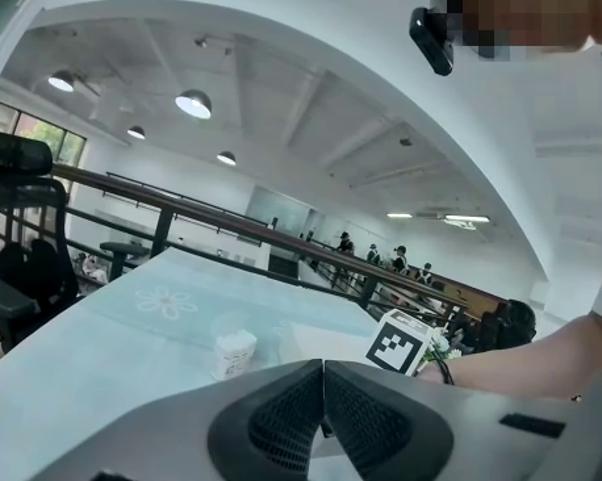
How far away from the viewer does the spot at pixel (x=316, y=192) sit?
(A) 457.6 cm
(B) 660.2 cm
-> (B) 660.2 cm
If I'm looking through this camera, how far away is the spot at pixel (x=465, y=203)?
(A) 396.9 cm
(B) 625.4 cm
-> (A) 396.9 cm
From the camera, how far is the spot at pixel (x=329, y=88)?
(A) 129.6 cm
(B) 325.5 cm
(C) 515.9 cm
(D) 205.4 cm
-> (B) 325.5 cm
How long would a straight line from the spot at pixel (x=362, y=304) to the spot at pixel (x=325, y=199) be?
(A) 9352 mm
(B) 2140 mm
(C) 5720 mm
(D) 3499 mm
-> (C) 5720 mm
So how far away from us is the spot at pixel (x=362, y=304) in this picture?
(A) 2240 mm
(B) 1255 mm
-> (B) 1255 mm
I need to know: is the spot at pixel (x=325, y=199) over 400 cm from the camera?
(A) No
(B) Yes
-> (B) Yes
